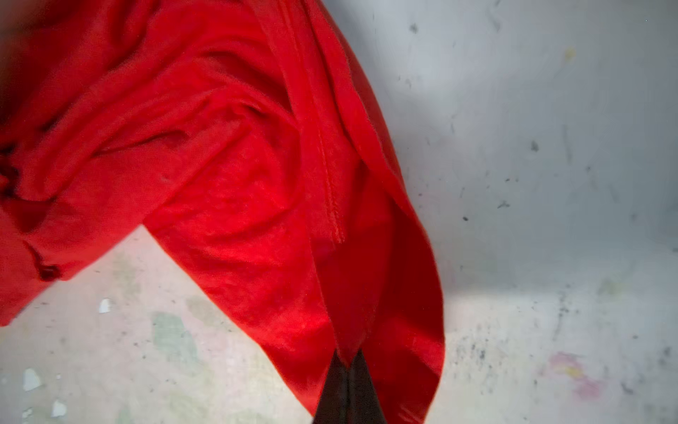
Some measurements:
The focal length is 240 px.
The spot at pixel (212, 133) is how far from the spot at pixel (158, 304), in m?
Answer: 0.121
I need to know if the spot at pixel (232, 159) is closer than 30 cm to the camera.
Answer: Yes.
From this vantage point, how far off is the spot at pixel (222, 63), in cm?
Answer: 13.9
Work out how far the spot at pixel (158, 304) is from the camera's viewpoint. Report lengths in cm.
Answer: 16.9
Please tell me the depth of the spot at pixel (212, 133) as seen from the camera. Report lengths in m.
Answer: 0.141
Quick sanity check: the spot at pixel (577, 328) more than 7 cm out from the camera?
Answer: Yes.
